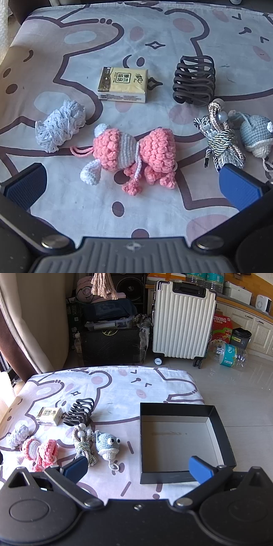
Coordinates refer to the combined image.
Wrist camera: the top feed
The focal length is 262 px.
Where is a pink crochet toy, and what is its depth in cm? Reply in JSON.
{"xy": [133, 154], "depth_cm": 31.9}
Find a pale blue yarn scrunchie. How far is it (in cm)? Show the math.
Pixel: (61, 125)
Edge pixels: (50, 113), (71, 137)
Size in pixels = sqrt((71 - 50)^2 + (137 - 113)^2) = 32 px
True size: about 4.4 cm
Distance from the camera = focal length * true size / size in pixels = 262 * 4.4 / 32 = 36.0 cm
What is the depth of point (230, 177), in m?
0.120
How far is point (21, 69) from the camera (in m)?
0.468
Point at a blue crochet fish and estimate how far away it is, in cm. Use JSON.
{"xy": [257, 134], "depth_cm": 32.7}
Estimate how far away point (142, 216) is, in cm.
30.3
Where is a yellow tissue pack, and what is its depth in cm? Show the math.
Pixel: (123, 85)
Edge pixels: (98, 83), (147, 86)
Size in pixels = sqrt((147 - 98)^2 + (86 - 83)^2) = 49 px
True size: about 7.6 cm
Distance from the camera = focal length * true size / size in pixels = 262 * 7.6 / 49 = 40.6 cm
